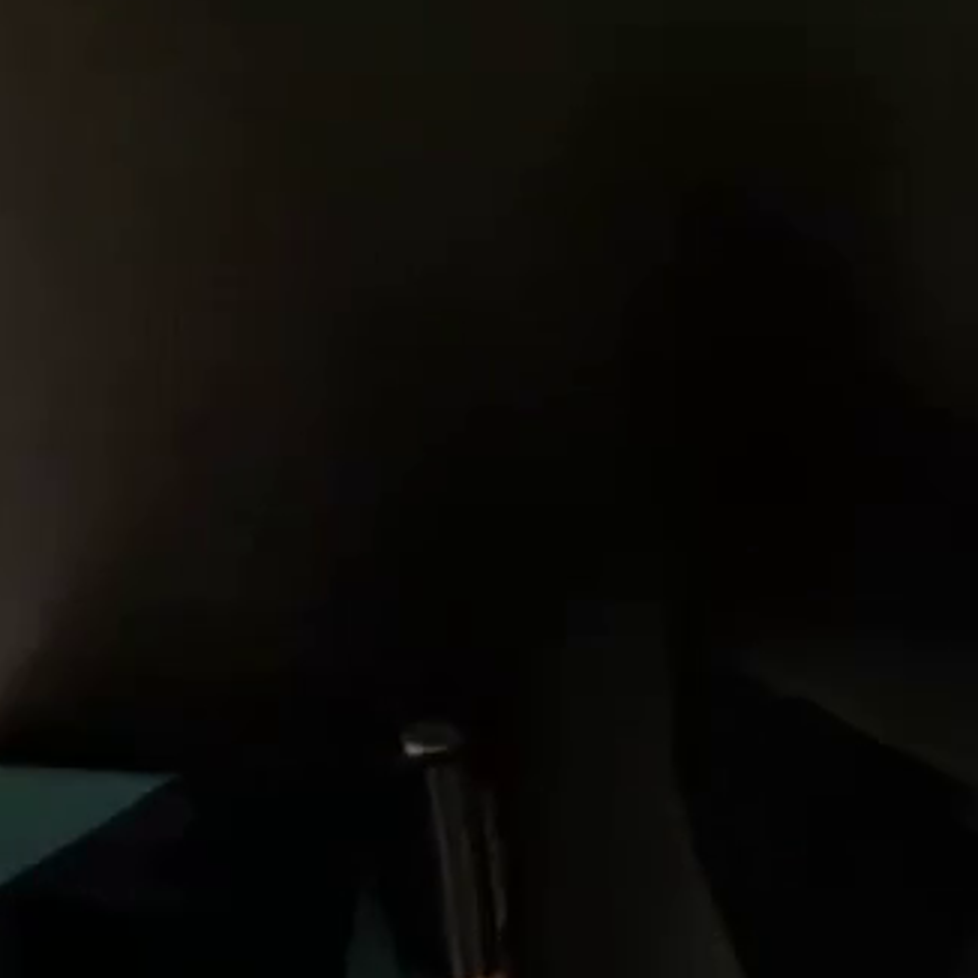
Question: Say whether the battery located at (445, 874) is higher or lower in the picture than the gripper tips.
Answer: lower

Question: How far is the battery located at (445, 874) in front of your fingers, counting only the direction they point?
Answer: 0.3 in

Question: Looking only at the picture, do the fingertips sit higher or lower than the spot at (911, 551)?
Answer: lower

